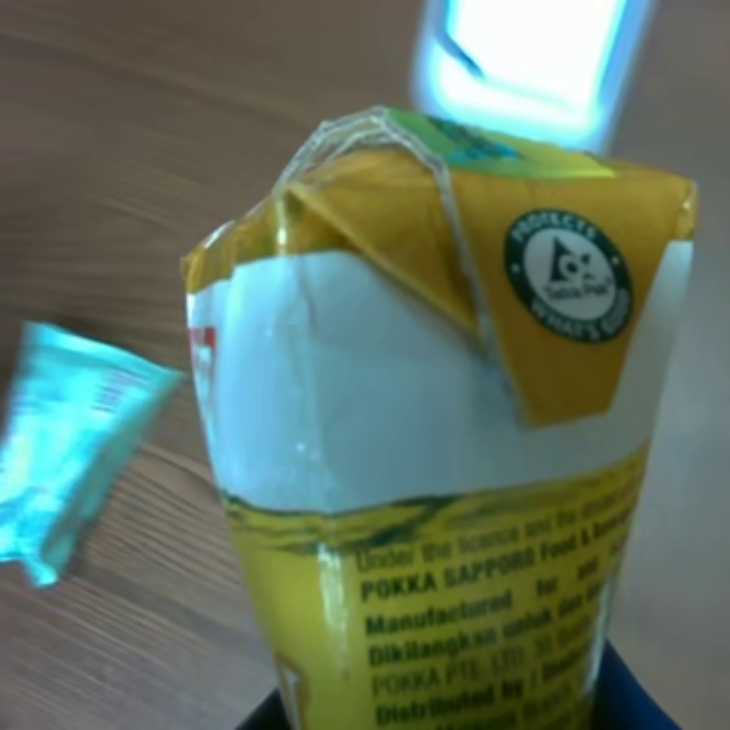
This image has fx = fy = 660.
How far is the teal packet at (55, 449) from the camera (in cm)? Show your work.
True size ≈ 12.4 cm
Endpoints: (2, 561), (105, 345)
Size in the image = √((105 − 2)² + (561 − 345)²) = 239 px
Distance from the camera = focal length × true size / size in the image = 660 × 12.4 / 239 = 34.2 cm
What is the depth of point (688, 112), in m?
0.38
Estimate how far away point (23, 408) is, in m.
0.36
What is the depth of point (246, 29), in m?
0.42
